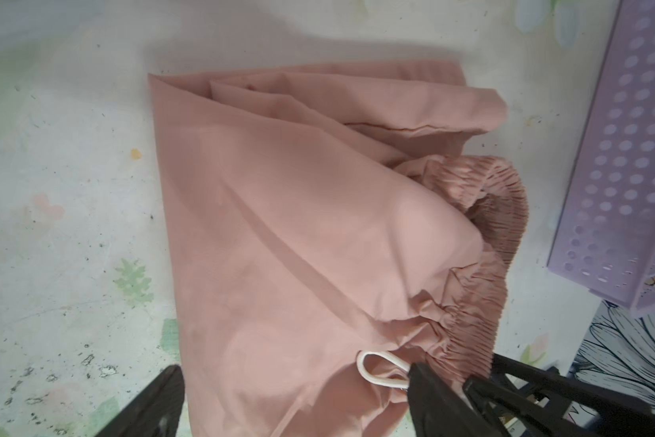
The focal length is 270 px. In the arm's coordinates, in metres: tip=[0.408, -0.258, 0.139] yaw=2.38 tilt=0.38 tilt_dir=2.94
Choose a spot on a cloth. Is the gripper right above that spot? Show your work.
Cloth: at (345, 235)
Where the gripper would land: (260, 296)
Offset right in the picture: about 0.045 m
Offset up in the picture: about 0.032 m
Picture right, in the arm's axes = (cos(yaw), sin(yaw)) = (cos(2.38), sin(2.38)) = (-0.724, 0.690)
Picture up, in the arm's axes = (-sin(yaw), cos(yaw)) = (-0.690, -0.724)
Move = offset right * picture right + offset up * picture up = 0.045 * (-0.724, 0.690) + 0.032 * (-0.690, -0.724) = (-0.055, 0.008) m
Goal = tip + move = (0.408, -0.258) + (-0.055, 0.008) = (0.353, -0.250) m
Length of the move = sqrt((-0.055)^2 + 0.008^2) = 0.056 m
Lined up (within 0.02 m)? 0.056 >= 0.02, so no
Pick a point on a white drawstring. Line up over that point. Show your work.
White drawstring: at (388, 382)
Where the gripper would land: (260, 296)
Offset right in the picture: about 0.100 m
Offset up in the picture: about -0.091 m
Picture right, in the arm's axes = (cos(yaw), sin(yaw)) = (cos(2.38), sin(2.38)) = (-0.724, 0.690)
Picture up, in the arm's axes = (-sin(yaw), cos(yaw)) = (-0.690, -0.724)
Move = offset right * picture right + offset up * picture up = 0.100 * (-0.724, 0.690) + (-0.091) * (-0.690, -0.724) = (-0.010, 0.135) m
Goal = tip + move = (0.408, -0.258) + (-0.010, 0.135) = (0.398, -0.123) m
Length of the move = sqrt((-0.010)^2 + 0.135^2) = 0.135 m
Lined up to begin with (within 0.02 m)? 0.135 >= 0.02, so no
